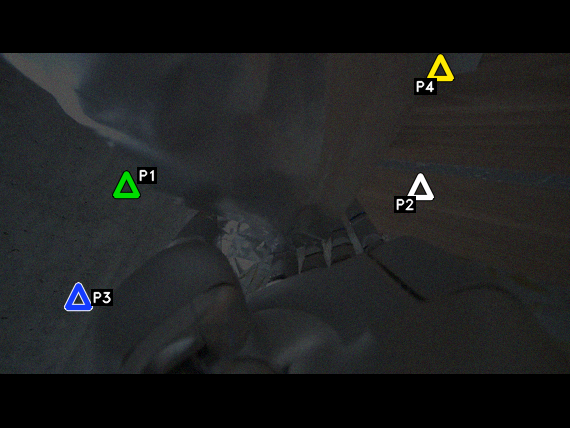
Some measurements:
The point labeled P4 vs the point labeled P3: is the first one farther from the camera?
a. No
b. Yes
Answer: a
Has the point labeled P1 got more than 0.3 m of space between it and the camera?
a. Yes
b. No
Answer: a
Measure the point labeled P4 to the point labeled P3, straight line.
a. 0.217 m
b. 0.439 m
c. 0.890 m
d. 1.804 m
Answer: c
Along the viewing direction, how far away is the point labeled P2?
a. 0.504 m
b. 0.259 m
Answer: b
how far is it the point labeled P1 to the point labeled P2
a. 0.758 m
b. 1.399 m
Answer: a
